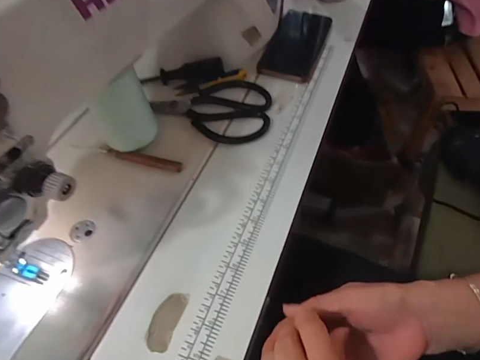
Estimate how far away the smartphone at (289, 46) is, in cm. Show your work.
Opposite edges: (308, 12), (281, 79)
Actual span across the line of sight ~ 11.0 cm
Span in the image = sqrt((308 - 281)**2 + (79 - 12)**2) = 72 px
Focal length ~ 350 px
Distance from the camera = focal length * actual span / span in the image = 350 * 11.0 / 72 = 53.5 cm
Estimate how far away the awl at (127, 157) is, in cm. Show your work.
Opposite edges: (74, 146), (180, 172)
Actual span across the line of sight ~ 12.3 cm
Span in the image = sqrt((180 - 74)**2 + (172 - 146)**2) = 109 px
Distance from the camera = focal length * actual span / span in the image = 350 * 12.3 / 109 = 39.5 cm
